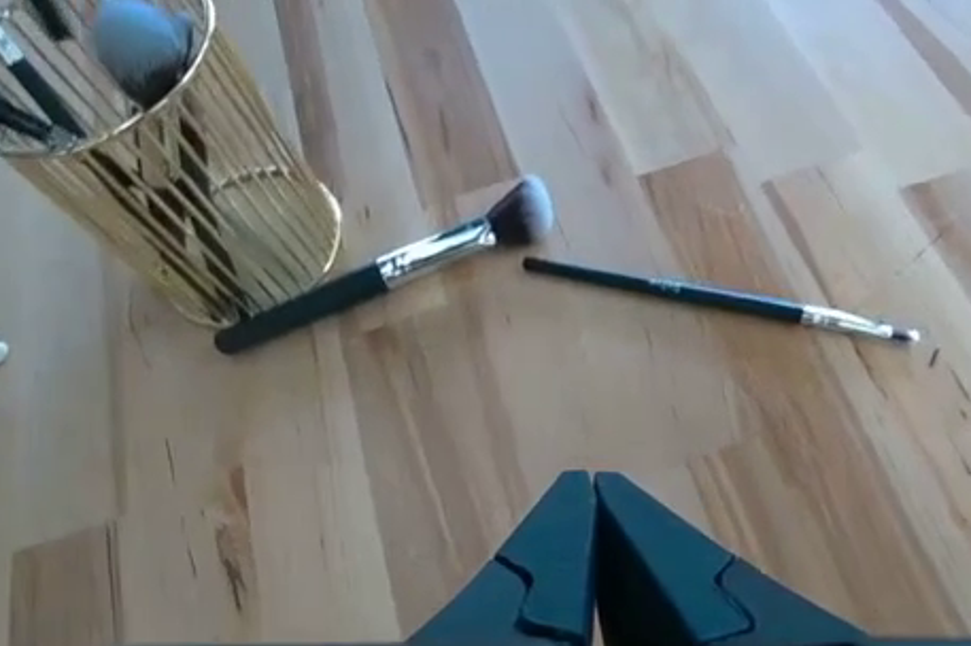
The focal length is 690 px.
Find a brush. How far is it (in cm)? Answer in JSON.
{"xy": [515, 222], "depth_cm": 26.8}
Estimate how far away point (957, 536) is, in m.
0.212
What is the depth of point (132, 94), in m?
0.182
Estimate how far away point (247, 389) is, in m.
0.262
